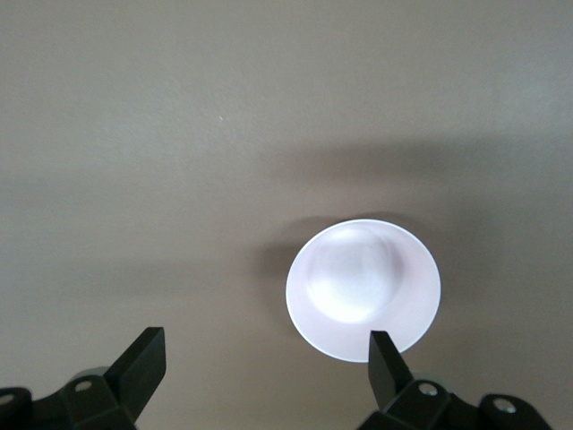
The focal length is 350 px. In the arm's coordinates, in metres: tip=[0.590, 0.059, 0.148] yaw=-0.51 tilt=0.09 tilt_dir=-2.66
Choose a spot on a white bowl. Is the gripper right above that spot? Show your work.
White bowl: at (364, 277)
Where the gripper would land: (286, 259)
Error right in the picture: about 0.070 m
Error up in the picture: about -0.017 m
Picture right, in the arm's axes = (cos(yaw), sin(yaw)) = (cos(-0.51), sin(-0.51)) = (0.873, -0.488)
Picture up, in the arm's axes = (-sin(yaw), cos(yaw)) = (0.488, 0.873)
Move = error right * picture right + error up * picture up = 0.070 * (0.873, -0.488) + (-0.017) * (0.488, 0.873) = (0.053, -0.049) m
Goal = tip + move = (0.590, 0.059) + (0.053, -0.049) = (0.643, 0.010) m
Length of the move = sqrt(0.053^2 + (-0.049)^2) = 0.072 m
Lined up (within 0.02 m)? 0.072 >= 0.02, so no
